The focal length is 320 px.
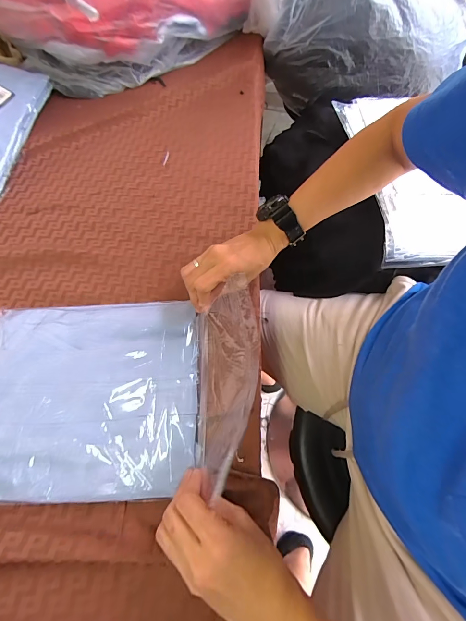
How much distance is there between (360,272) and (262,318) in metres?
0.17

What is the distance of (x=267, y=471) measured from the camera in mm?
1024

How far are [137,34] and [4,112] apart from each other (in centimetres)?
26.7

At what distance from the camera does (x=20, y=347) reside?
16.96 inches

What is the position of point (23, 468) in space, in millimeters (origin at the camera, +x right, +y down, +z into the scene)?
(-216, 154, 390)

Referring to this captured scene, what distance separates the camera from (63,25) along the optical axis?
0.45m

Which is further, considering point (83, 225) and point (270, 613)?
point (83, 225)

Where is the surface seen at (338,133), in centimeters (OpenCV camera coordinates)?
(19.7, -33.2, 53.9)

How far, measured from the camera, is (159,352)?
425mm

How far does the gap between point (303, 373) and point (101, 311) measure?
1.017ft

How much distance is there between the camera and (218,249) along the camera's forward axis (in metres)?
0.39

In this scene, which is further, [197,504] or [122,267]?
[122,267]

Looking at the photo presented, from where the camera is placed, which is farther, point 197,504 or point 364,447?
point 364,447

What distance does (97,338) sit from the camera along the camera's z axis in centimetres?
43.4

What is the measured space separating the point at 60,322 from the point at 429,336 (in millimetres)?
425

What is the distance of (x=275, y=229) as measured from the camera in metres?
0.41

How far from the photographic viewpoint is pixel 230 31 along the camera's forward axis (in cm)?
60.0

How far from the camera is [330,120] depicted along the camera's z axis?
55.1 centimetres

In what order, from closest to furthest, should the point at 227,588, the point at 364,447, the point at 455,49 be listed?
the point at 227,588, the point at 364,447, the point at 455,49

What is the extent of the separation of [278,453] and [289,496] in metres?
0.12

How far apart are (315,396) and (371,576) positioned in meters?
0.20

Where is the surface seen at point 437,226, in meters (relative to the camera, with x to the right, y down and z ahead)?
(0.286, -0.120, 0.421)

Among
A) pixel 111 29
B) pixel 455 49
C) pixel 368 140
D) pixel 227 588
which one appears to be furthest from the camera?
pixel 455 49
